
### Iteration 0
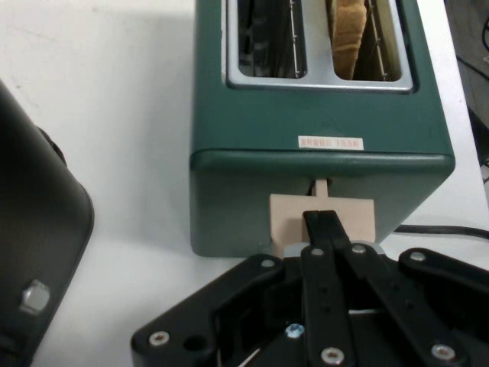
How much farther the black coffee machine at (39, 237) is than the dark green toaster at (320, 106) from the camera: 1.8 in.
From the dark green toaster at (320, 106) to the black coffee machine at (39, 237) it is 6.9 in.

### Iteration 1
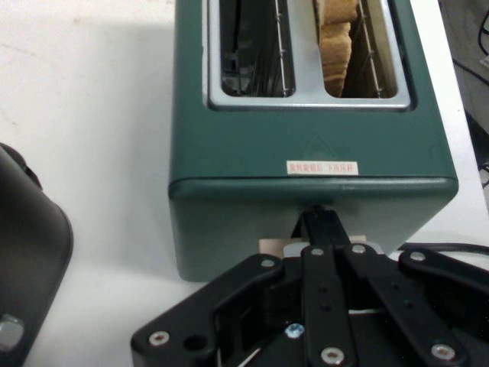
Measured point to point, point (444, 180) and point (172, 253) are 8.0 in apart.
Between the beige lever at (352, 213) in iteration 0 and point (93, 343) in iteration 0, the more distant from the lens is point (93, 343) in iteration 0.
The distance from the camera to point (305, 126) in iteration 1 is 8.0 in.
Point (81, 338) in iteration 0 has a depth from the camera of 12.5 in.
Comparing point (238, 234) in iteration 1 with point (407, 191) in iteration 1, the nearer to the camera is point (407, 191) in iteration 1.
